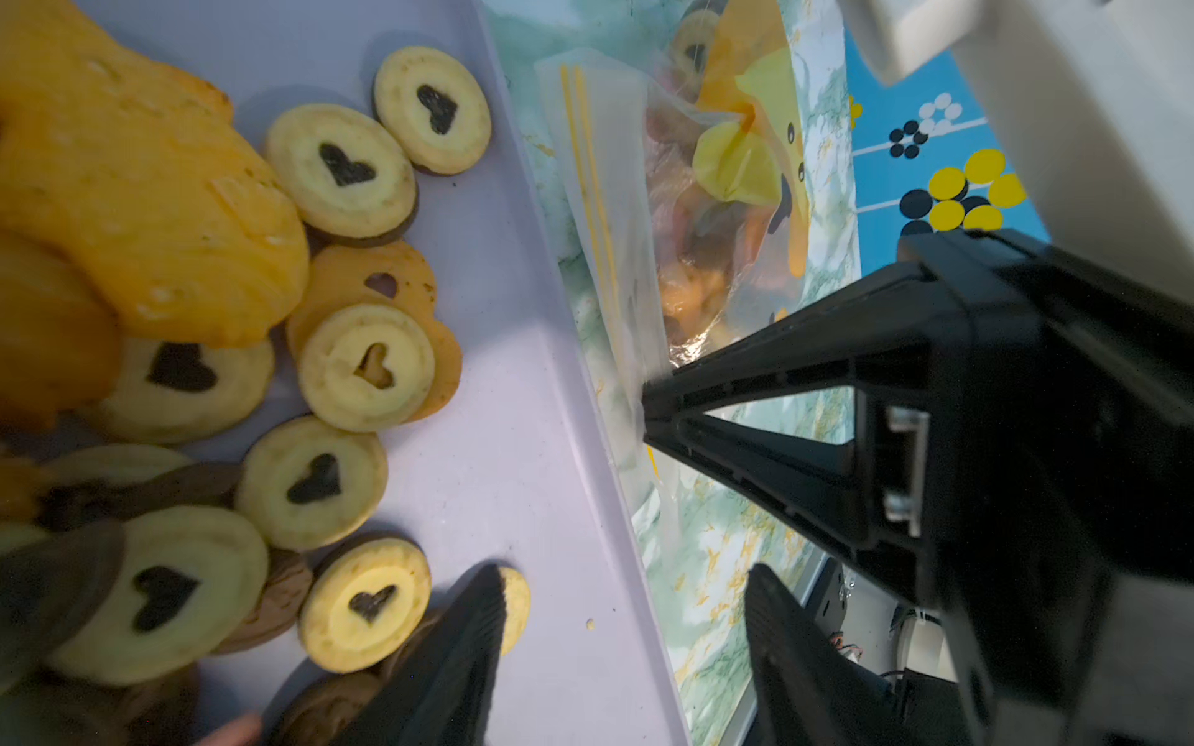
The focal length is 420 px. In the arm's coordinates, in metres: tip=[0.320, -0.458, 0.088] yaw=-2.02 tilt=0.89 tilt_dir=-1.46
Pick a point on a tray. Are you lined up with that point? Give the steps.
Tray: at (504, 488)
Spot straight below the gripper: (475, 505)
Error right in the image ≈ 0.011 m
Error up in the image ≈ 0.003 m
Image right, in the arm's axes = (cos(yaw), sin(yaw)) = (cos(-2.02), sin(-2.02)) = (-0.434, -0.901)
Image up, in the arm's axes = (-sin(yaw), cos(yaw)) = (0.901, -0.434)
Move = error right × image right + error up × image up = 0.011 × (-0.434, -0.901) + 0.003 × (0.901, -0.434) = (-0.002, -0.011) m
New position = tip + move = (0.320, -0.458) + (-0.002, -0.011) = (0.318, -0.469) m
Length of the move = √((-0.002)² + (-0.011)²) = 0.011 m
Lined up (within 0.02 m)? 0.011 < 0.02, so yes
